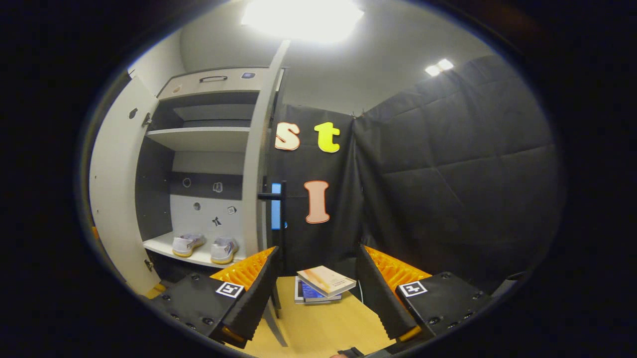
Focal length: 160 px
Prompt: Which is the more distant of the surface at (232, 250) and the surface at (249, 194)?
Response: the surface at (232, 250)

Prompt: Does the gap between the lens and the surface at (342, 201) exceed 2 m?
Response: nope

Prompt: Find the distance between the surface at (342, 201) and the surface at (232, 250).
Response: approx. 0.862 m

